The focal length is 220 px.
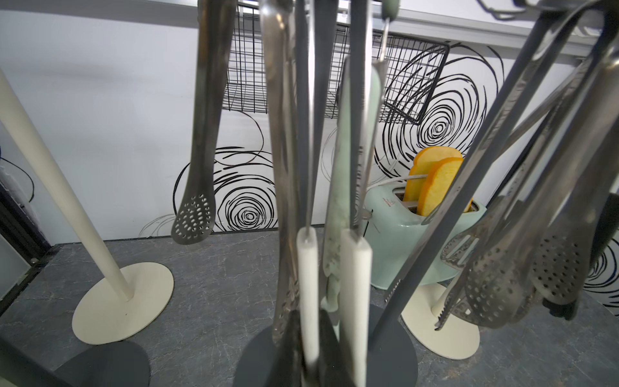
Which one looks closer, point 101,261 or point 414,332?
point 101,261

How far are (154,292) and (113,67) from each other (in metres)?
0.357

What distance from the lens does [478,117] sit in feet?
1.728

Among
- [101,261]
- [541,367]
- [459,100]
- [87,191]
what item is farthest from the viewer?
[459,100]

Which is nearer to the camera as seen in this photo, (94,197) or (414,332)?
(414,332)

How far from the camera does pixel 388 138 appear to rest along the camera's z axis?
1.689 feet

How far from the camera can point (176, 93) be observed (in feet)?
1.246

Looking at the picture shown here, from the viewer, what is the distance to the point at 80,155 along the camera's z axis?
0.402 metres

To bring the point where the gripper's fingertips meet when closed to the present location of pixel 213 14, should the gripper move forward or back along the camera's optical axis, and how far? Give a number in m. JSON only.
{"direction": "back", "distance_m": 0.021}

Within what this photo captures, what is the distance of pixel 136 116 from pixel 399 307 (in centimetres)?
51.4

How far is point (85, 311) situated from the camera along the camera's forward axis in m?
0.353

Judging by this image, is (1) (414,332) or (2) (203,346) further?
(1) (414,332)

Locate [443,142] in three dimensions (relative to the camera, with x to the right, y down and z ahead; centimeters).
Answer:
(34.5, -12.7, 54.8)

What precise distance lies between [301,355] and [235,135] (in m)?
0.432

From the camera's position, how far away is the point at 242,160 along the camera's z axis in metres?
0.476

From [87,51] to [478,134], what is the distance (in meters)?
0.519

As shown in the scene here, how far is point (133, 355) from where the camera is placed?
0.314 meters

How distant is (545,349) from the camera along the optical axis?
37.5 cm

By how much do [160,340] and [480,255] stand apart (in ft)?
1.411

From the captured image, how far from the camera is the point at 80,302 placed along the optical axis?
0.361 meters

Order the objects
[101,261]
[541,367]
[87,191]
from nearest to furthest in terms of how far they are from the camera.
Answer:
[101,261]
[541,367]
[87,191]

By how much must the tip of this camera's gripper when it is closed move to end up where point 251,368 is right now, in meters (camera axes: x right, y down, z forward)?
(-0.082, 0.185, 0.219)

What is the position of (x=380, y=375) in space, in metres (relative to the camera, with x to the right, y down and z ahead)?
(0.110, 0.251, 0.322)

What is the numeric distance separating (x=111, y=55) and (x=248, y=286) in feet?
1.382

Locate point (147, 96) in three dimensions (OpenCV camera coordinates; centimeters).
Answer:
(-27.8, -16.1, 37.4)

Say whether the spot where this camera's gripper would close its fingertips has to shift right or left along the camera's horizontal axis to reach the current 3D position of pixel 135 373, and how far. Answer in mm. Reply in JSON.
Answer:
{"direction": "left", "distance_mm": 237}

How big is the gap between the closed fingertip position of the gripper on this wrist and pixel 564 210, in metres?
0.195
